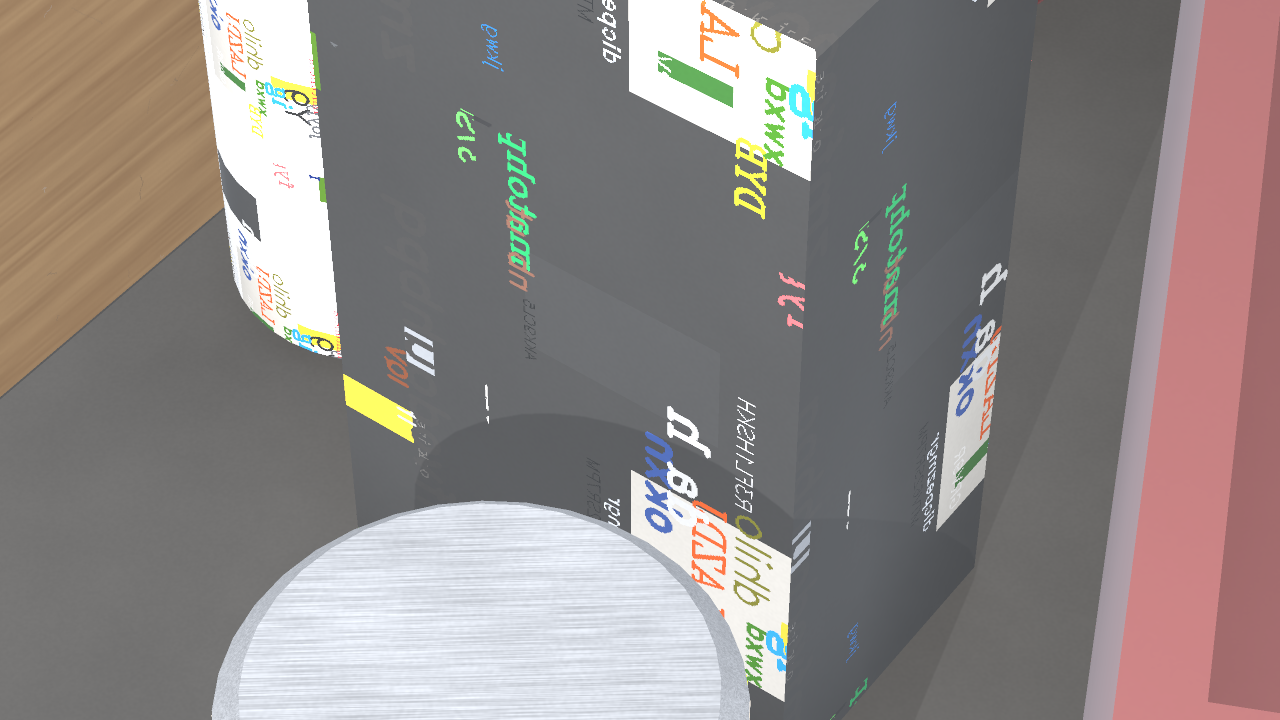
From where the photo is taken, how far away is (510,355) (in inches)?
21.49

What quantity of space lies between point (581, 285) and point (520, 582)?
0.227 ft

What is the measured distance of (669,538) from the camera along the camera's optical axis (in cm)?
55.0

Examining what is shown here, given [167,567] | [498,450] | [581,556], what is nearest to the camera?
[581,556]

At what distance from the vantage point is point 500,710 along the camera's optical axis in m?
0.452

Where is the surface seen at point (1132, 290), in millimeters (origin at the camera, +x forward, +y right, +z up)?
(661, 98, 14)

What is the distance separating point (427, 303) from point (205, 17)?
0.273ft

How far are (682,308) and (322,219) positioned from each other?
0.125 m

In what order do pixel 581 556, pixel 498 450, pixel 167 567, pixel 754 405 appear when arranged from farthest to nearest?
pixel 167 567
pixel 498 450
pixel 754 405
pixel 581 556

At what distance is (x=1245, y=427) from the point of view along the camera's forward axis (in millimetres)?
632

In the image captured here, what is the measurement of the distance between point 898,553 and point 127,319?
0.173 metres

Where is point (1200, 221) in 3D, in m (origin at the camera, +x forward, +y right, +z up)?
(0.360, 0.061, 0.015)

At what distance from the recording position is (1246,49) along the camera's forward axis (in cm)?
37.9

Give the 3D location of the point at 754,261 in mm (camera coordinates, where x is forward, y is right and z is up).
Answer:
(490, 17, 15)

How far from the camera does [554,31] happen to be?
0.486 m

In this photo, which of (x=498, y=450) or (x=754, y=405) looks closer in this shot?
(x=754, y=405)

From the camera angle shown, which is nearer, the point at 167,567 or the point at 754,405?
the point at 754,405

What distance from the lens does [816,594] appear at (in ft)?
1.798

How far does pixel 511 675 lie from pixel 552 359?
0.093 metres

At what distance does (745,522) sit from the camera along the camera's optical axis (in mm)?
533

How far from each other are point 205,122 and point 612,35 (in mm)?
830

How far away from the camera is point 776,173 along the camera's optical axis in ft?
1.556

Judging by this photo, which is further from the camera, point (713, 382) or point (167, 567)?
point (167, 567)
